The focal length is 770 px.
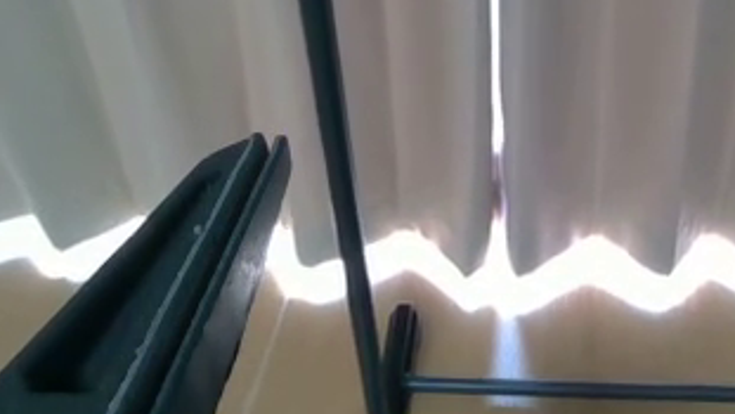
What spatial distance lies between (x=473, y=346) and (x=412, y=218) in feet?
0.633

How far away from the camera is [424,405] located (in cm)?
88.2

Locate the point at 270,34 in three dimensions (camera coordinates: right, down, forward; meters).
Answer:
(-0.100, -0.188, 0.858)

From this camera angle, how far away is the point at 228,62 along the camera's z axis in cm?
93.3

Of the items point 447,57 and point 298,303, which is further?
point 298,303

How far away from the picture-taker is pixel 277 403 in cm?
91.8

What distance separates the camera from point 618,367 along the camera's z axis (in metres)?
0.884

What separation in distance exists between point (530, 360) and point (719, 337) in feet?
0.780

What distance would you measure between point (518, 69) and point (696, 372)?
0.416 m

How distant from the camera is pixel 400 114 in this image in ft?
3.037

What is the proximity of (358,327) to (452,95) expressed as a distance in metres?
0.302

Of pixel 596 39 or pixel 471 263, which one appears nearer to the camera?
pixel 596 39

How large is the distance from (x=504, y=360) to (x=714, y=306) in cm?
28.5

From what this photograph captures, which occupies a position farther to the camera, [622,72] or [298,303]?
[298,303]

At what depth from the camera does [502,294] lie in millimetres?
993

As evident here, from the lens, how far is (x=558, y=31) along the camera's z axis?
0.793 metres

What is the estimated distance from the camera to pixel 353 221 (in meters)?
0.632

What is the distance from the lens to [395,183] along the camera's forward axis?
3.264 ft

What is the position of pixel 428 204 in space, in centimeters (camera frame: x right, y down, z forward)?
(8.3, -0.4, 99.8)

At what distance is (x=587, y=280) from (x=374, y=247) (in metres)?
0.289

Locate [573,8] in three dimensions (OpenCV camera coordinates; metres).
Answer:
(0.216, -0.210, 0.776)
